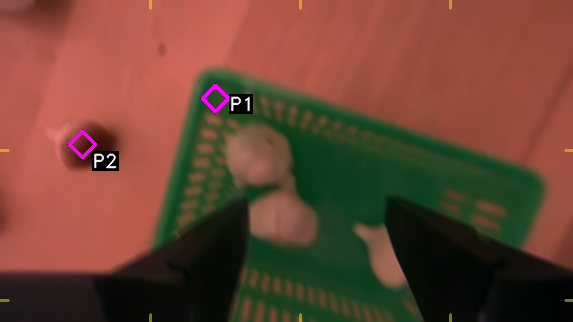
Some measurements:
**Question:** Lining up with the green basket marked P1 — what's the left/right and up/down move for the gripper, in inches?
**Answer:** Adjust 1.6 inches left and 1.5 inches up.

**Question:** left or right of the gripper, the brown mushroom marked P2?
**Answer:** Confirmed: left.

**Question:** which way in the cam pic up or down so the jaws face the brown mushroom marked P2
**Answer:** I'd say up.

